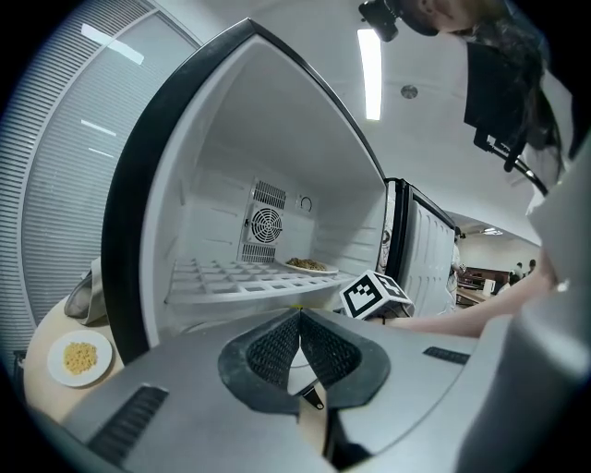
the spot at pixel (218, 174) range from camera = 23 cm
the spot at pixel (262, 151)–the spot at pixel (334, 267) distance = 32 cm
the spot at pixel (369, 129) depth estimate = 218 cm
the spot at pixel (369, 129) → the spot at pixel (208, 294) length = 339 cm
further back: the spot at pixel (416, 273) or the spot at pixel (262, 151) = The spot at pixel (416, 273)
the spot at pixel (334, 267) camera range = 37 cm
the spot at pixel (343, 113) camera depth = 14 cm
